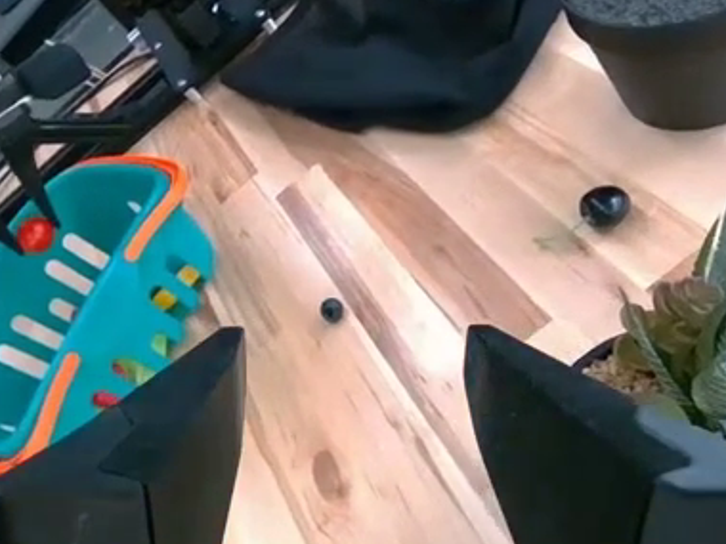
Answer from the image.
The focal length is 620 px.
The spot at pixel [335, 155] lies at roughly 19.3 inches from the camera.
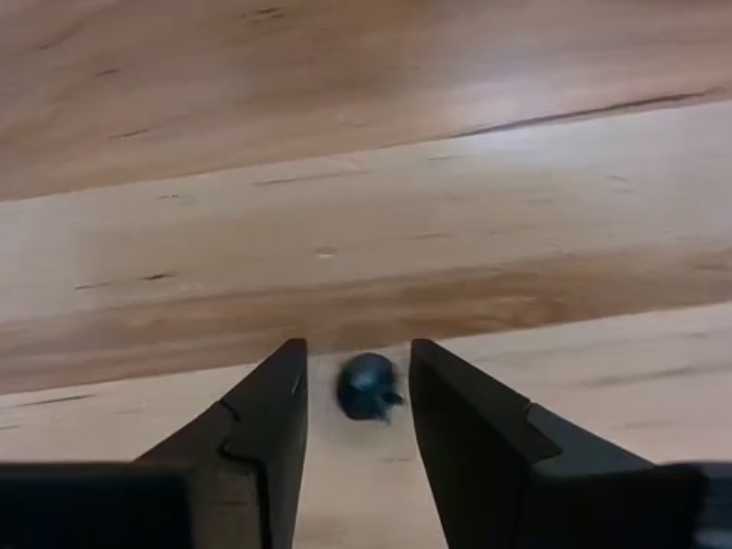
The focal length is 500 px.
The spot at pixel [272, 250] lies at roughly 4.0 inches from the camera.
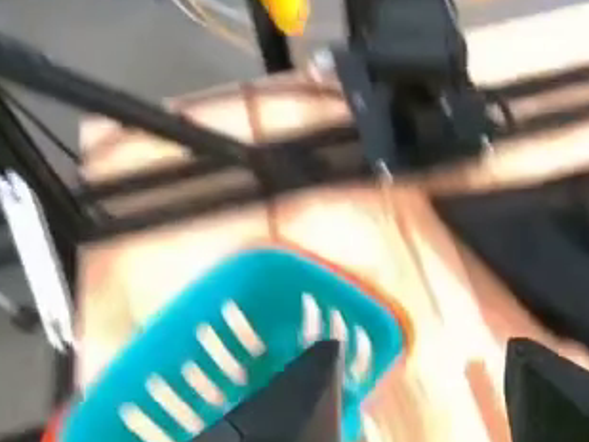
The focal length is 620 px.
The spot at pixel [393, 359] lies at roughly 15.9 inches from the camera.
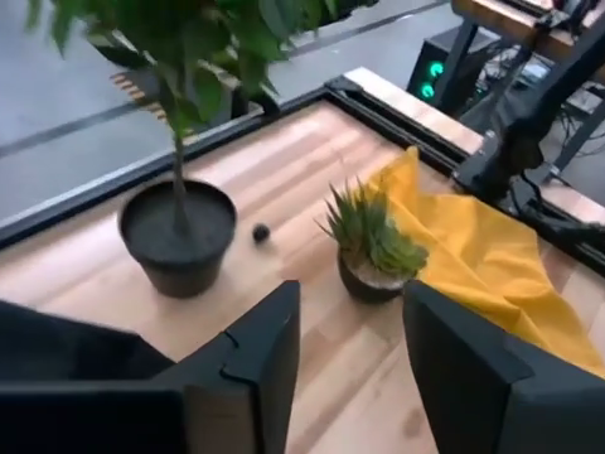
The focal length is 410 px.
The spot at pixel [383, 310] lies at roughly 20.3 inches from the camera.
